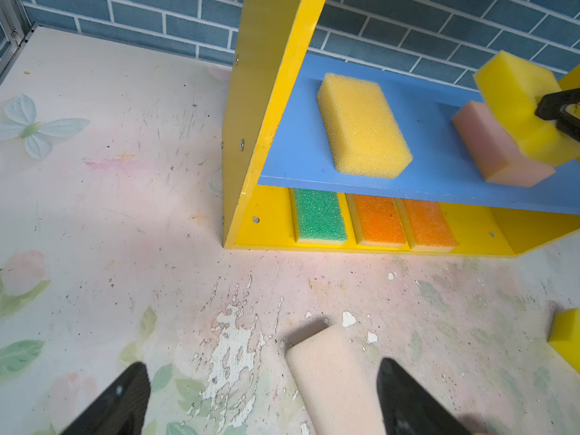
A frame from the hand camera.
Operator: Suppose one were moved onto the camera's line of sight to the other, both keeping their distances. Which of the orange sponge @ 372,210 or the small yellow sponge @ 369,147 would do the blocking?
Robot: The small yellow sponge.
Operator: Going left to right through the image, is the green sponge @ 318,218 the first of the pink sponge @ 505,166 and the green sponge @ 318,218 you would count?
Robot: Yes.
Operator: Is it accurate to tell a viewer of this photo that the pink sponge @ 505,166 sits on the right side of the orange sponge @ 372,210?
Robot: Yes.
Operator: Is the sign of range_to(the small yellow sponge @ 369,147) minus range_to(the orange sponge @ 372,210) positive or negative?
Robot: Negative.
